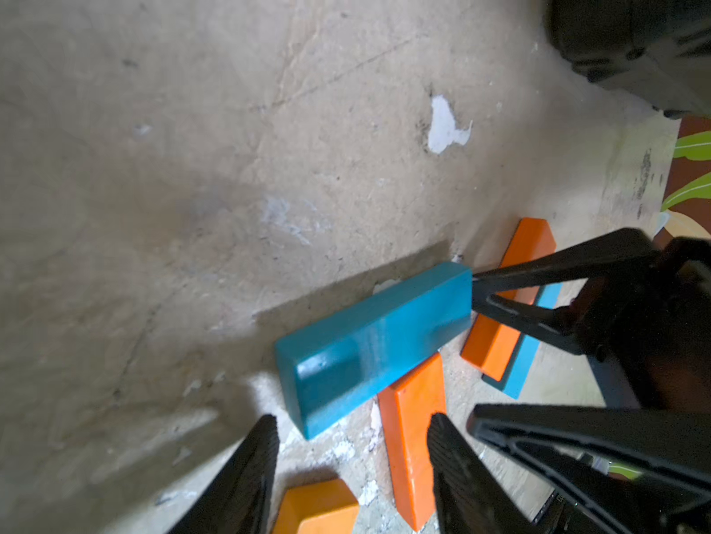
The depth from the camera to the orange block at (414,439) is 135 mm.
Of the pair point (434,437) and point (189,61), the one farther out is point (434,437).
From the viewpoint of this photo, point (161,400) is 82 mm away.
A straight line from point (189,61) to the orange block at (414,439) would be 150 mm long.
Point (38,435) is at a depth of 68 mm.
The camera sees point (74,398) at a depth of 70 mm.
